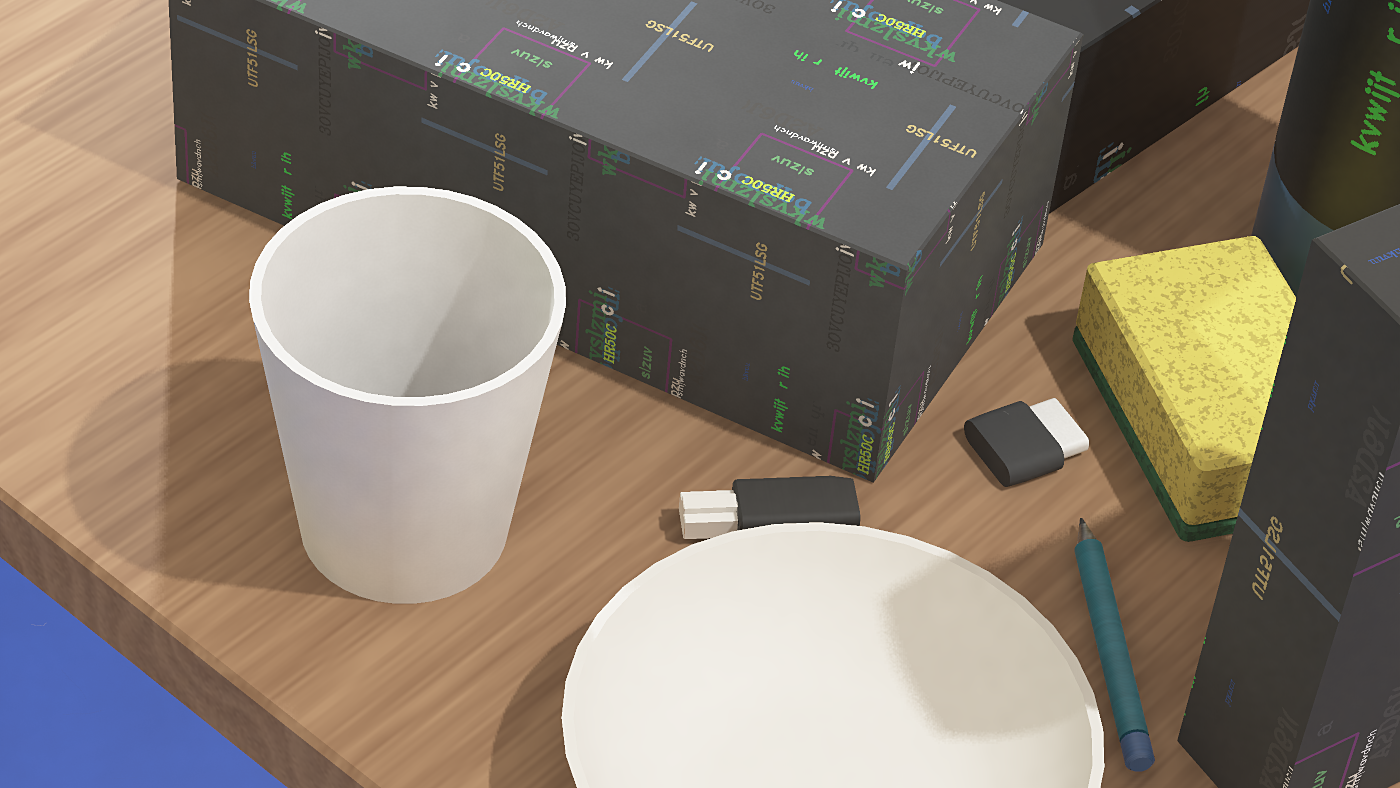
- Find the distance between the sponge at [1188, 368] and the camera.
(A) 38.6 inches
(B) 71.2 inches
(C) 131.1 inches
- (A) 38.6 inches
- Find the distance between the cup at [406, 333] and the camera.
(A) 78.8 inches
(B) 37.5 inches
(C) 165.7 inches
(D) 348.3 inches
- (B) 37.5 inches
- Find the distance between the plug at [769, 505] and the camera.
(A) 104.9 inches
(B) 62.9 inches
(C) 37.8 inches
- (C) 37.8 inches
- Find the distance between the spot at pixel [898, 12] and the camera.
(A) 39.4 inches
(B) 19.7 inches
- (A) 39.4 inches
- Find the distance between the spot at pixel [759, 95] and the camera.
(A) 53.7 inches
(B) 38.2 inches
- (B) 38.2 inches
